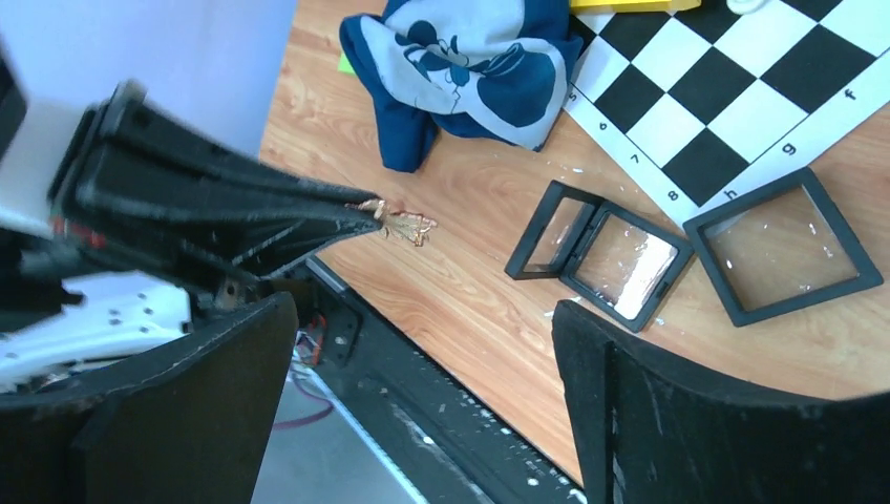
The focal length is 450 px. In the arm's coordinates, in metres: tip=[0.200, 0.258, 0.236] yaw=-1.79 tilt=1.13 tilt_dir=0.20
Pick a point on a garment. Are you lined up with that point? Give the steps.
Garment: at (462, 62)
Spot straight below the gripper: (642, 297)
Gap right in the image ≈ -0.115 m
Gap up in the image ≈ 0.190 m
Image right, in the arm's axes = (cos(yaw), sin(yaw)) = (cos(-1.79), sin(-1.79)) = (-0.217, -0.976)
Image up, in the arm's axes = (-sin(yaw), cos(yaw)) = (0.976, -0.217)
Move = gap right × image right + gap up × image up = -0.115 × (-0.217, -0.976) + 0.190 × (0.976, -0.217) = (0.210, 0.071) m
Goal = tip + move = (0.200, 0.258) + (0.210, 0.071) = (0.410, 0.329) m
Distance to move = √(0.210² + 0.071²) = 0.222 m
Lined up (within 0.02 m)? 0.222 ≥ 0.02, so no
